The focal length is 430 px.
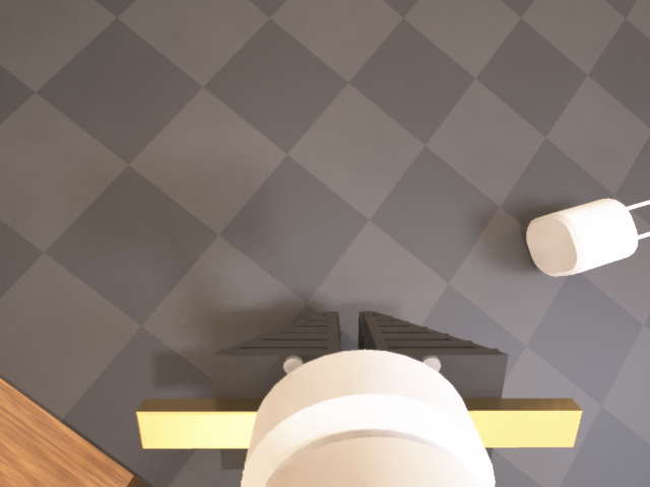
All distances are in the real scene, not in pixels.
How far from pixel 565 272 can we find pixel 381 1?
14.5 cm

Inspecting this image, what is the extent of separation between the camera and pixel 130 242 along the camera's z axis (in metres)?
0.161

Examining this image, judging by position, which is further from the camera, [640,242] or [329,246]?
[640,242]

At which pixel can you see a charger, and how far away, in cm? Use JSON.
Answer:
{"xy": [583, 236], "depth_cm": 16.4}

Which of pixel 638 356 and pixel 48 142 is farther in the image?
pixel 638 356

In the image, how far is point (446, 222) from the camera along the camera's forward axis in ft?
0.614

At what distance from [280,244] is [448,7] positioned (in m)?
0.141

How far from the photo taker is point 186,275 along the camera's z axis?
0.536 feet

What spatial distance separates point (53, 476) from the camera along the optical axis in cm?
77.8

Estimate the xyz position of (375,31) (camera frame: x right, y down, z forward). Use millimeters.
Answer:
(23, -97, 195)

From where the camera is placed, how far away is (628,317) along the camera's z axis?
0.197 m

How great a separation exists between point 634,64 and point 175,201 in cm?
23.8

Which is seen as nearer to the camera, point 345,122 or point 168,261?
point 168,261

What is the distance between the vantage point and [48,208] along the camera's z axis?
0.518ft

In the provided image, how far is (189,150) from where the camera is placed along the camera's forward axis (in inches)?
6.72

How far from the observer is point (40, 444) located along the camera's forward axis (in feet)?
2.563

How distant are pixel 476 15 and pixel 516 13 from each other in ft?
0.072

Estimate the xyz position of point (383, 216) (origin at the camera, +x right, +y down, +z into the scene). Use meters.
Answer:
(0.025, -0.012, 0.182)
